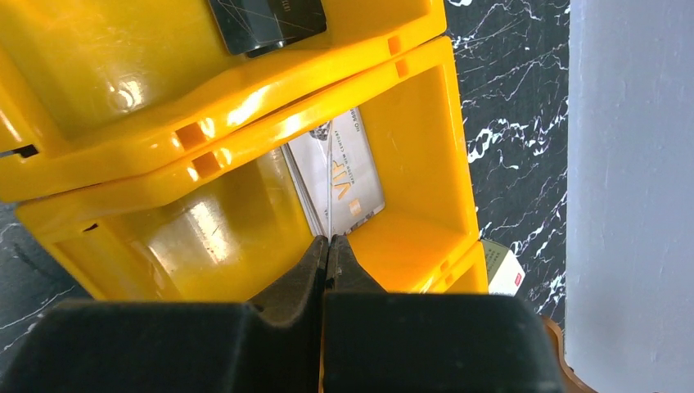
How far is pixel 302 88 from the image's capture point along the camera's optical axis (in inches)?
4.85

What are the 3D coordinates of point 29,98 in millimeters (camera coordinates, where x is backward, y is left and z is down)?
(-120, 109, -35)

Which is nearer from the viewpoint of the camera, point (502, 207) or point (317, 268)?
point (317, 268)

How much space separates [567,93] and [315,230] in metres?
0.36

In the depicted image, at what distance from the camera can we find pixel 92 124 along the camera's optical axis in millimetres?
151

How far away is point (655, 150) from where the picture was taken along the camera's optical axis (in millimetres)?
398

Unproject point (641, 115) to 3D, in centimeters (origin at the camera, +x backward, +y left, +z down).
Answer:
(-39.3, -32.9, -9.5)

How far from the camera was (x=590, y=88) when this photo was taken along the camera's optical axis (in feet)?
1.38

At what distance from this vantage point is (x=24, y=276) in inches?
5.90

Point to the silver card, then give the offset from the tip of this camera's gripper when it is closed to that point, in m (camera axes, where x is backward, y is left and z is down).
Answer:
[340,176], offset (-0.079, -0.003, -0.033)

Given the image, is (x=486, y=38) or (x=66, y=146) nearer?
(x=66, y=146)

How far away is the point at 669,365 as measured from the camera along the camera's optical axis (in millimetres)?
506

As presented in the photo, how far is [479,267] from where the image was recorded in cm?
22.0

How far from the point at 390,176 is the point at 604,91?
0.34 meters

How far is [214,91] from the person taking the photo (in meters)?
0.13

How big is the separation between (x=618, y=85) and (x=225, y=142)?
1.518 feet

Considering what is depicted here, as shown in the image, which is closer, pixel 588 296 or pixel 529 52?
pixel 529 52

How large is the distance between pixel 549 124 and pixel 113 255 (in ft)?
1.42

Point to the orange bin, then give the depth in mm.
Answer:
(419,151), 202 mm
